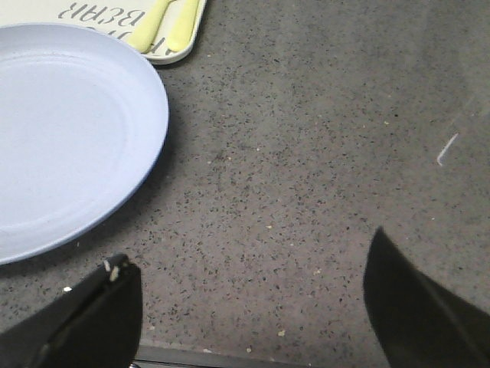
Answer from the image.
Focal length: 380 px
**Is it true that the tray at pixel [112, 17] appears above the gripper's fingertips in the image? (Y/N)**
Y

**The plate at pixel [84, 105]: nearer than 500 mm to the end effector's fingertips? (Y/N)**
Y

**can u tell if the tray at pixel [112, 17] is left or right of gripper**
left

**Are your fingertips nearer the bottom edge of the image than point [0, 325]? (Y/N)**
N

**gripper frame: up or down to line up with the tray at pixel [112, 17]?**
up

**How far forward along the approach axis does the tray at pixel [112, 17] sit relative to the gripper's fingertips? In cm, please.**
32.6

